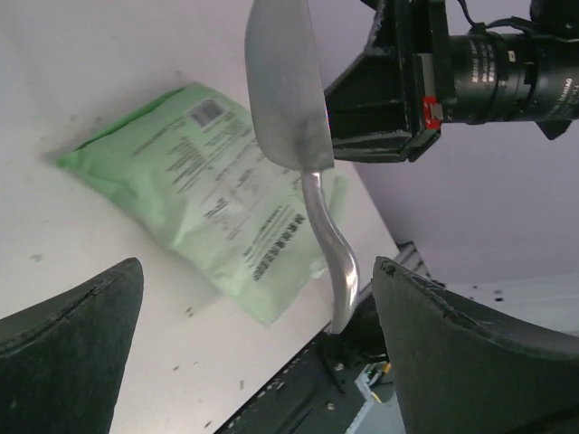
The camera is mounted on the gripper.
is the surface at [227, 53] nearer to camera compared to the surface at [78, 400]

No

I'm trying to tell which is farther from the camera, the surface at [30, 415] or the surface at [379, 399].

The surface at [379, 399]

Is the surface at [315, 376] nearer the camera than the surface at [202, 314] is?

No

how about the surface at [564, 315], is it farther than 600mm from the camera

No

